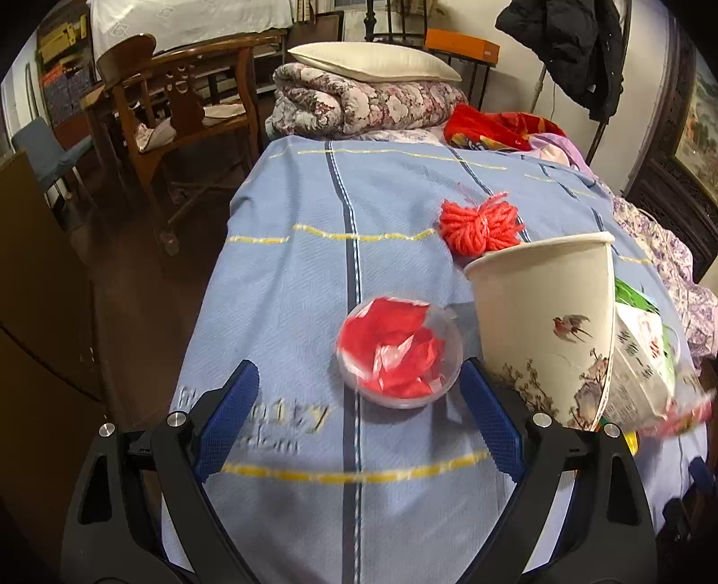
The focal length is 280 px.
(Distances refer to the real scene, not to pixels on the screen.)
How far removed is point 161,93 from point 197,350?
1.65m

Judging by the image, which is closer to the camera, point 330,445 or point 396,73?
point 330,445

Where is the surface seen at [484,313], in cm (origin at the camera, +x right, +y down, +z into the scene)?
(5.2, 1.1, 10.6)

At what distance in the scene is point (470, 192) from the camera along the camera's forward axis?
0.25 meters

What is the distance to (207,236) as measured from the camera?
93.5cm

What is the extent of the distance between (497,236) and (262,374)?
172mm

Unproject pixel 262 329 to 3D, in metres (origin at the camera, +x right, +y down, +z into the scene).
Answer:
(-0.056, 0.024, 0.151)

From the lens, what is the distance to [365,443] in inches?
4.56

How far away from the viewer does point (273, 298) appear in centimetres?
16.4

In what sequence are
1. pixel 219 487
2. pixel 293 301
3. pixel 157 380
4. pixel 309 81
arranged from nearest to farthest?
pixel 219 487 < pixel 293 301 < pixel 157 380 < pixel 309 81

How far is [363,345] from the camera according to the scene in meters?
0.12

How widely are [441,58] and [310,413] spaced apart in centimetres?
177.6

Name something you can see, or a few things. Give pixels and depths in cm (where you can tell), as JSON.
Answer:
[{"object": "clear plastic cup", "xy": [399, 353]}, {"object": "tall paper cup", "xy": [545, 332], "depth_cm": 7.6}, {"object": "folded floral quilt", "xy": [359, 105], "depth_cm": 69.1}, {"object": "wooden chair", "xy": [179, 112], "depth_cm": 53.3}, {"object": "pillow", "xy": [374, 61], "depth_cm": 70.3}, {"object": "blue bedspread", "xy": [313, 251], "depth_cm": 18.8}]

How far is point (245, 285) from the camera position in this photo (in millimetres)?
170

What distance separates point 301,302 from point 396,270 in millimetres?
65

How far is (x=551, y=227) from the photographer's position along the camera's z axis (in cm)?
22.9

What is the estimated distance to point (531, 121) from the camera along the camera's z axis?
2.401ft

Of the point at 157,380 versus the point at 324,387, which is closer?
the point at 324,387
